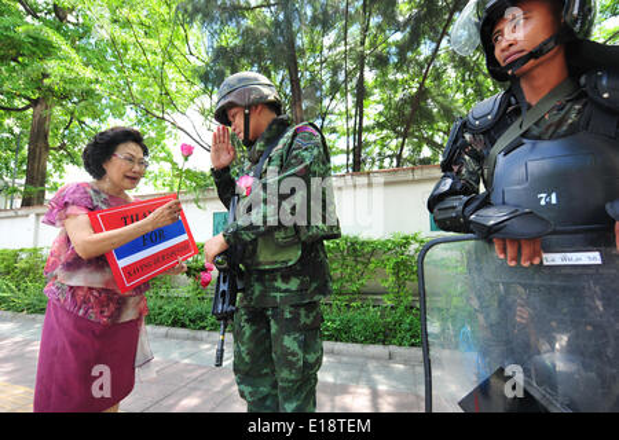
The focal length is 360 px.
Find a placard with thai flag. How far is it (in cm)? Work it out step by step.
Pixel: (146, 245)
Edge pixels: (94, 230), (197, 252)
Size in pixels = sqrt((197 - 94)^2 + (252 - 230)^2) = 105 px
Actual size ≈ 48.3 cm
Distance from the camera = focal length * actual size / size in pixels = 360 * 48.3 / 105 = 165.6 cm
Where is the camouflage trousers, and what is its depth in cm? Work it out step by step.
Pixel: (278, 356)
Edge pixels: (277, 411), (279, 307)
Size in pixels = sqrt((279 - 277)^2 + (411 - 307)^2) = 104 px
Actual size ≈ 41.4 cm
Distance from the camera = focal length * actual size / size in pixels = 360 * 41.4 / 104 = 143.3 cm
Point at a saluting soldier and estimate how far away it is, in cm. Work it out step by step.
Pixel: (274, 242)
Edge pixels: (260, 74), (288, 410)
Size in pixels = sqrt((288 - 260)^2 + (410 - 74)^2) = 337 px
Actual size ≈ 135.4 cm
Distance from the camera = focal length * actual size / size in pixels = 360 * 135.4 / 337 = 144.6 cm
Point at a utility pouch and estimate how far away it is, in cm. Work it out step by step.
Pixel: (277, 249)
Edge pixels: (251, 266), (297, 237)
Size in pixels = sqrt((297 - 251)^2 + (266 - 237)^2) = 54 px
Actual size ≈ 21.9 cm
Distance from the camera = focal length * actual size / size in pixels = 360 * 21.9 / 54 = 146.0 cm
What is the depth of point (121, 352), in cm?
161.5
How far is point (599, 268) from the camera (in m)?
0.95
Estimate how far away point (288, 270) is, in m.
1.44
